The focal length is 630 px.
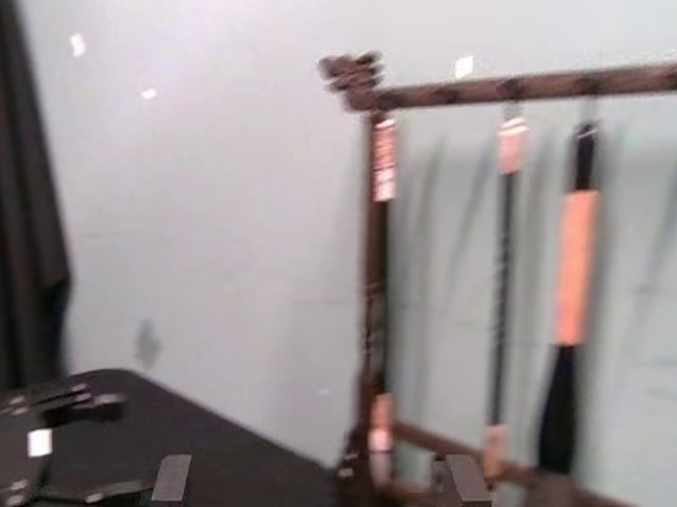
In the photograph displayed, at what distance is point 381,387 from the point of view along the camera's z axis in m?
0.442

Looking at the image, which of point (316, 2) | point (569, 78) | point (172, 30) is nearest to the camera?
point (569, 78)

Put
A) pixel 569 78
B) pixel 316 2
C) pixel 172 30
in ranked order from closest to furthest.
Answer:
pixel 569 78, pixel 316 2, pixel 172 30

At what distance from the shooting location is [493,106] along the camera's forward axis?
43.6 cm

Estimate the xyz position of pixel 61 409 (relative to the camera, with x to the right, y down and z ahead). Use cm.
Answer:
(-18.5, 10.4, 39.8)

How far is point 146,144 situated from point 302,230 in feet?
0.919

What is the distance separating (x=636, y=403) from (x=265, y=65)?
42.0 cm

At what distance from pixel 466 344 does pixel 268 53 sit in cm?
32.4

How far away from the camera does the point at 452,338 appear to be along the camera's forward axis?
480mm

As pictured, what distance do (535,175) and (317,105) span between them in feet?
0.702

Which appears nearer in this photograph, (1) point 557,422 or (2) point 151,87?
(1) point 557,422

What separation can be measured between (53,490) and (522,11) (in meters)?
0.413

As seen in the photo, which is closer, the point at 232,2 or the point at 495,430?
the point at 495,430

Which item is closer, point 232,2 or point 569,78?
point 569,78

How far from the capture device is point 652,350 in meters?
0.381

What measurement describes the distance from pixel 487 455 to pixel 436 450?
0.046 metres

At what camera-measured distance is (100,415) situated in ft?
1.335

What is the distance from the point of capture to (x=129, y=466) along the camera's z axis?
1.933 feet

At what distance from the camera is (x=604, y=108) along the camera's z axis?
384 millimetres

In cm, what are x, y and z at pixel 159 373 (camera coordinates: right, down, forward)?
(-23.6, 15.8, 80.0)

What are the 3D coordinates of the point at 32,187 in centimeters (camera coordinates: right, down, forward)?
(-46.0, -9.9, 90.9)

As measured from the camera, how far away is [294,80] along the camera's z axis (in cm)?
57.0

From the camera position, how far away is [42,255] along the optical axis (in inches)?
36.25
